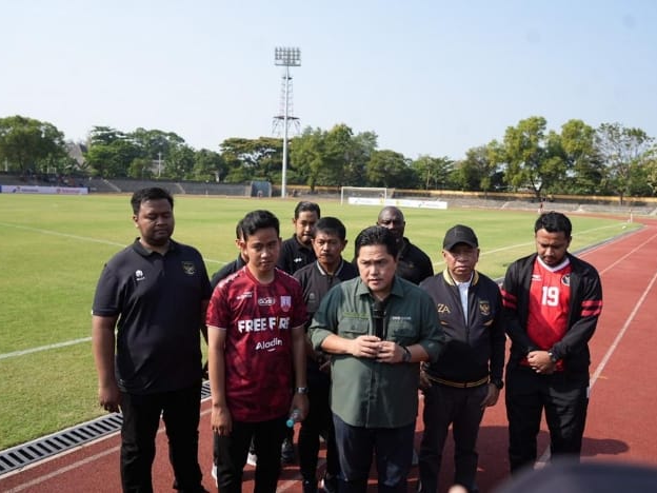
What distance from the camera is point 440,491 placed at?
3.60 meters

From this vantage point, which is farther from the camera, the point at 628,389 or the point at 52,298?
the point at 52,298

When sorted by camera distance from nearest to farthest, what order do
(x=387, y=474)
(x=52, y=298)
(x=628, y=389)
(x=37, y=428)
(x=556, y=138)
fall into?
1. (x=387, y=474)
2. (x=37, y=428)
3. (x=628, y=389)
4. (x=52, y=298)
5. (x=556, y=138)

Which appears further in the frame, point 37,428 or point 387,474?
point 37,428

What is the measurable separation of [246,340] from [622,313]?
8.58 metres

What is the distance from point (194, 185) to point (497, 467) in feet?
246

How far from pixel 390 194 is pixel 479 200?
38.5 feet

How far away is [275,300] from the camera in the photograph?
9.78 ft

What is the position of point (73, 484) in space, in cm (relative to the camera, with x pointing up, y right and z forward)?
(-164, -176, 348)

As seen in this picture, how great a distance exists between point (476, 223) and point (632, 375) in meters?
23.9

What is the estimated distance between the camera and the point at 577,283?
332 cm

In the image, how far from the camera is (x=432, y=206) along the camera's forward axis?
52123 mm

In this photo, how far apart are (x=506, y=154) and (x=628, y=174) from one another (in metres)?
14.4

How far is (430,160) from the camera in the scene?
76.2 meters

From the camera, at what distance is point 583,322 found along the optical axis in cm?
327

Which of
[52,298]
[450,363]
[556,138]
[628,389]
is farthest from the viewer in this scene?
[556,138]

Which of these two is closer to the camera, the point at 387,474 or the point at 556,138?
the point at 387,474

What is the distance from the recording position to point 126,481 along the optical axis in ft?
10.2

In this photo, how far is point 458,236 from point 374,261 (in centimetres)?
94

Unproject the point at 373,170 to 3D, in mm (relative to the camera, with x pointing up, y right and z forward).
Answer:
(11608, 6822, 75527)

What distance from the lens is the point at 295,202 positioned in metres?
56.2

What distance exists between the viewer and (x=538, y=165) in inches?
2498

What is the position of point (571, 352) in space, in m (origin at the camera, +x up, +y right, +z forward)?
(-0.69, 1.59, 3.22)
